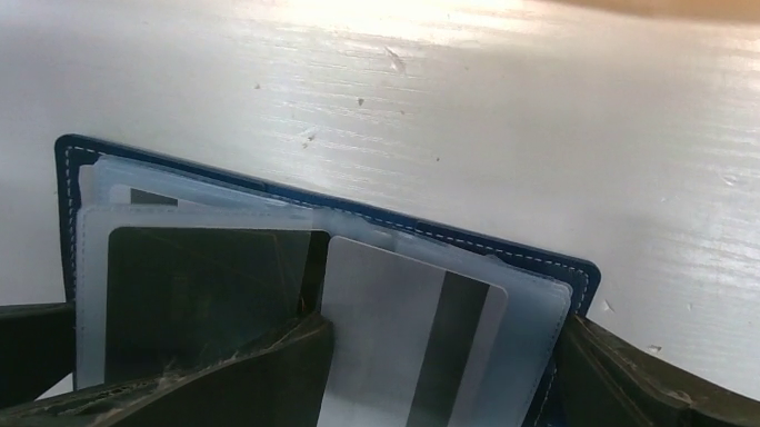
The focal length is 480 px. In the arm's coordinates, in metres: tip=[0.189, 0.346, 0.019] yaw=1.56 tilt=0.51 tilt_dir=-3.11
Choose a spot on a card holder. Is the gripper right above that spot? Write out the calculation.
Card holder: pixel (78, 150)
Going straight down, the gripper lands at: (441, 323)
Error right in the picture ≈ -0.107 m
Error up in the picture ≈ 0.052 m
Picture right, in the arm's axes = (cos(yaw), sin(yaw)) = (cos(1.56), sin(1.56)) = (0.011, 1.000)
Picture up, in the arm's axes = (-sin(yaw), cos(yaw)) = (-1.000, 0.011)
Move = error right × picture right + error up × picture up = -0.107 × (0.011, 1.000) + 0.052 × (-1.000, 0.011) = (-0.053, -0.106) m
Goal = tip + move = (0.189, 0.346) + (-0.053, -0.106) = (0.136, 0.240) m
Distance to move = √((-0.053)² + (-0.106)²) = 0.119 m
Lined up (within 0.02 m)? 0.119 ≥ 0.02, so no
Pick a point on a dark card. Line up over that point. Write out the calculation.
Dark card: pixel (206, 284)
Going straight down, the gripper lands at: (441, 323)
Error right in the picture ≈ -0.067 m
Error up in the picture ≈ 0.016 m
Picture right, in the arm's axes = (cos(yaw), sin(yaw)) = (cos(1.56), sin(1.56)) = (0.011, 1.000)
Picture up, in the arm's axes = (-sin(yaw), cos(yaw)) = (-1.000, 0.011)
Move = error right × picture right + error up × picture up = -0.067 × (0.011, 1.000) + 0.016 × (-1.000, 0.011) = (-0.017, -0.067) m
Goal = tip + move = (0.189, 0.346) + (-0.017, -0.067) = (0.172, 0.279) m
Distance to move = √((-0.017)² + (-0.067)²) = 0.069 m
Lined up before moving (within 0.02 m)? 0.069 ≥ 0.02, so no
